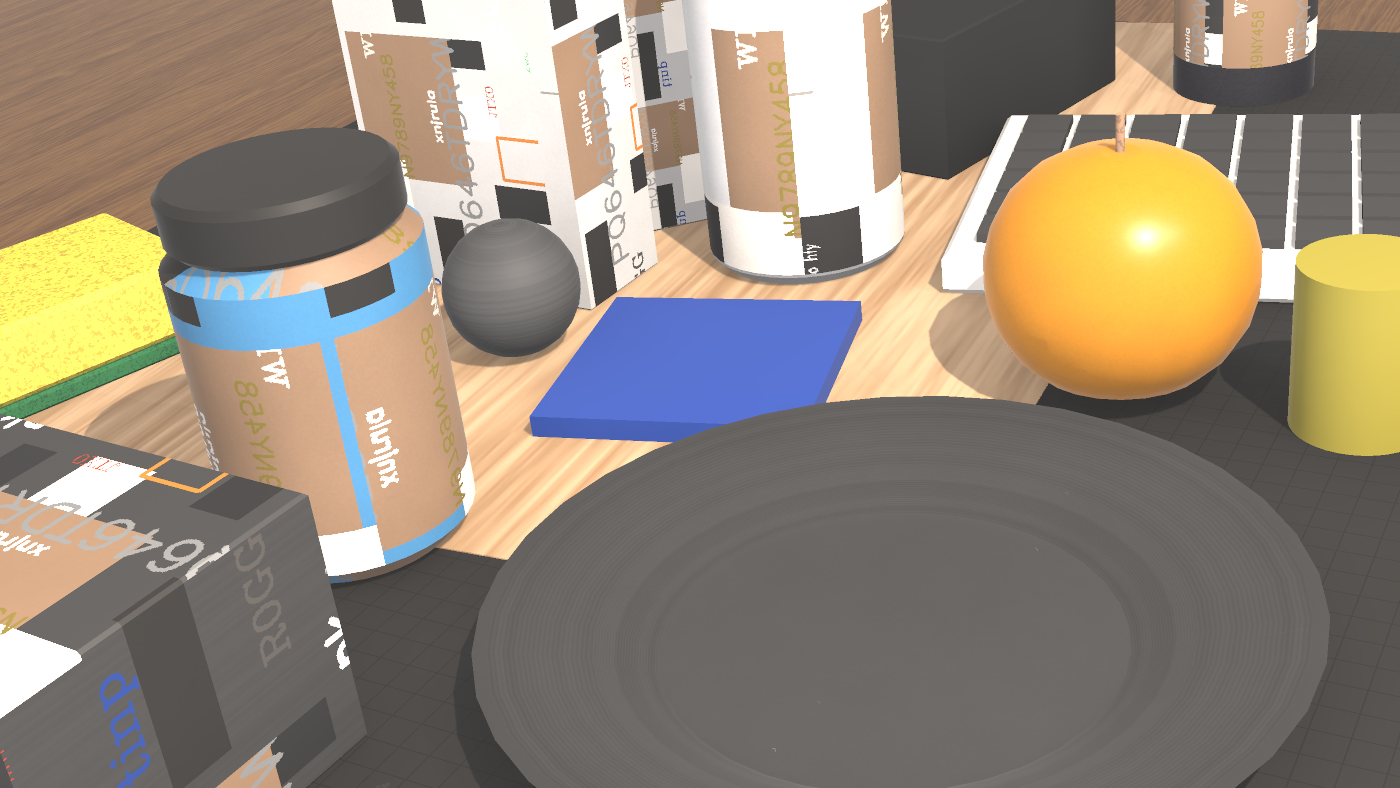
hey which is further back, the ball at (511, 287) or the jar at (318, 338)
Answer: the ball
What's the camera-distance offset of the spot at (1157, 59) beyond the spot at (833, 438)? A rough figure will do.
Answer: roughly 11 in
how far is it the ball at (511, 287) to the plate at (904, 610)
A rough figure will do.
Answer: roughly 7 in
From where this photo was taken, how far away is the tile at (696, 366)? A rough figure will do.
Answer: roughly 20 in
